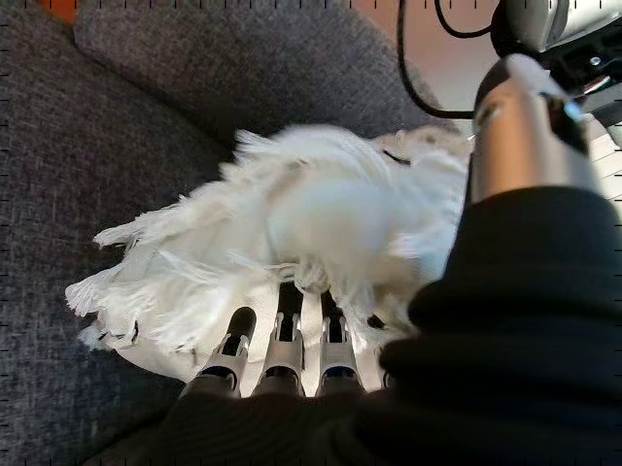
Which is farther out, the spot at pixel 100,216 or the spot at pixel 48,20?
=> the spot at pixel 48,20
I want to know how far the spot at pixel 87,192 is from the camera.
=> 26.8 cm
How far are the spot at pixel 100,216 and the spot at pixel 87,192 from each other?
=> 2.5 cm
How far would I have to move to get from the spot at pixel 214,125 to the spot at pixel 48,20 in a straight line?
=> 22.7 cm
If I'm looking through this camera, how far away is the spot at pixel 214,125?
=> 50.0 cm
